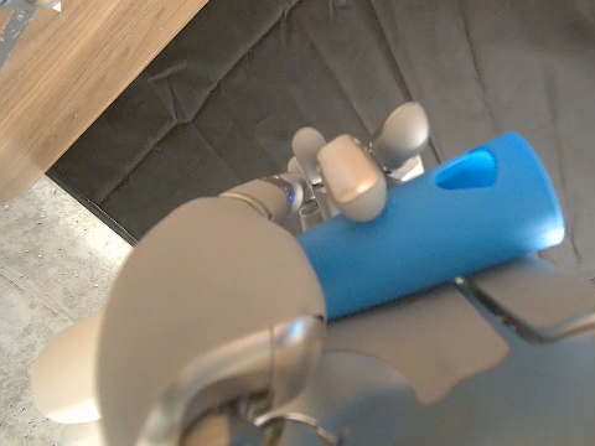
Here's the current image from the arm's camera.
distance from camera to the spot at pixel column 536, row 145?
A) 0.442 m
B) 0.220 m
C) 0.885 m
A

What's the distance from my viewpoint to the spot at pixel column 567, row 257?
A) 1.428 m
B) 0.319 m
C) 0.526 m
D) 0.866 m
C

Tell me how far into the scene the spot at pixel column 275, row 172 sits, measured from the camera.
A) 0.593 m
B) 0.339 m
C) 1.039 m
A

